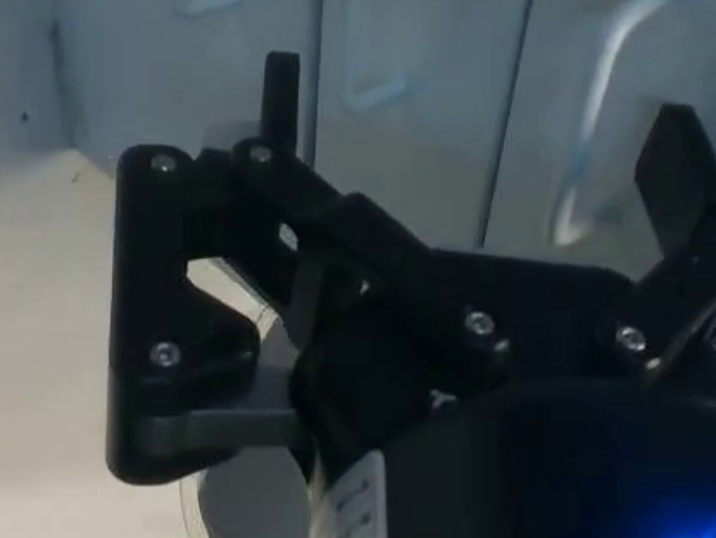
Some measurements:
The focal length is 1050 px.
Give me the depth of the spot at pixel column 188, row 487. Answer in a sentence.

The spot at pixel column 188, row 487 has a depth from the camera of 76.9 centimeters.

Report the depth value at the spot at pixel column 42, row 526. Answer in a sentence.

In camera coordinates, the spot at pixel column 42, row 526 has a depth of 66.7 centimeters.

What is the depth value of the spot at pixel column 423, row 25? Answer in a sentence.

The depth of the spot at pixel column 423, row 25 is 30.3 centimeters.

